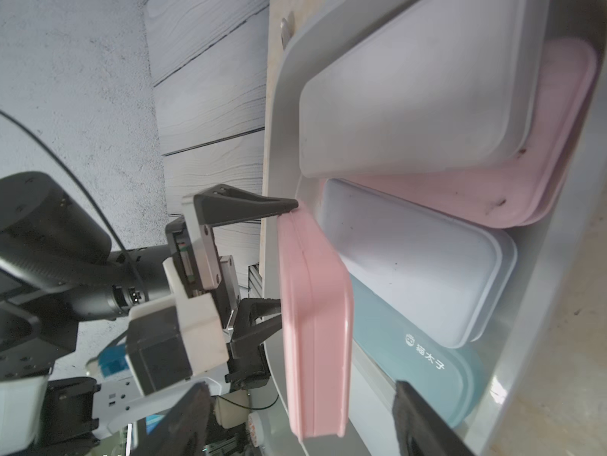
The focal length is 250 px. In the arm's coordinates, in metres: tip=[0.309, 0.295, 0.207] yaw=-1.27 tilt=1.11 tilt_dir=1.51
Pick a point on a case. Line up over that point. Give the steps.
Case: at (313, 315)
Where the gripper would land: (476, 321)
Offset right in the picture ≈ -0.016 m
Offset up in the picture ≈ 0.017 m
Picture right, in the arm's axes = (cos(yaw), sin(yaw)) = (cos(-1.27), sin(-1.27)) = (0.296, -0.955)
Picture up, in the arm's axes = (-sin(yaw), cos(yaw)) = (0.955, 0.296)
Move = offset right * picture right + offset up * picture up = -0.016 * (0.296, -0.955) + 0.017 * (0.955, 0.296) = (0.011, 0.020) m
Goal = tip + move = (0.309, 0.295) + (0.011, 0.020) = (0.320, 0.315) m
Length of the move = sqrt(0.011^2 + 0.020^2) = 0.023 m
Lined up before moving (within 0.02 m)? 0.023 >= 0.02, so no
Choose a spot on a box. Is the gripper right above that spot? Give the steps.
Box: at (281, 118)
Where the gripper would land: (476, 321)
Offset right in the picture ≈ -0.249 m
Offset up in the picture ≈ 0.165 m
Picture right, in the arm's axes = (cos(yaw), sin(yaw)) = (cos(-1.27), sin(-1.27)) = (0.296, -0.955)
Picture up, in the arm's axes = (-sin(yaw), cos(yaw)) = (0.955, 0.296)
Move = offset right * picture right + offset up * picture up = -0.249 * (0.296, -0.955) + 0.165 * (0.955, 0.296) = (0.084, 0.287) m
Goal = tip + move = (0.309, 0.295) + (0.084, 0.287) = (0.393, 0.582) m
Length of the move = sqrt(0.084^2 + 0.287^2) = 0.299 m
Lined up (within 0.02 m)? 0.299 >= 0.02, so no
